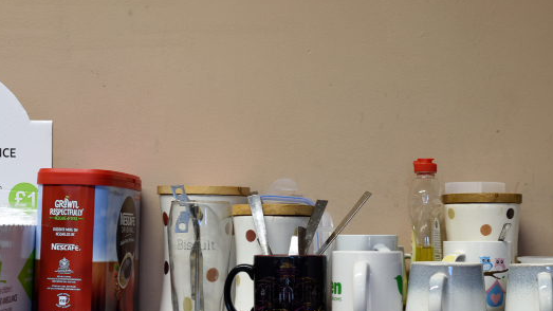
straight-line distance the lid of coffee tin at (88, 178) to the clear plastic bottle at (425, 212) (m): 0.428
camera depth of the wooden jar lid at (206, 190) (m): 1.095
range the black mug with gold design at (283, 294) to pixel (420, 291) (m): 0.154
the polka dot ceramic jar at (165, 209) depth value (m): 1.116
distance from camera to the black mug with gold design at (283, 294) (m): 0.981
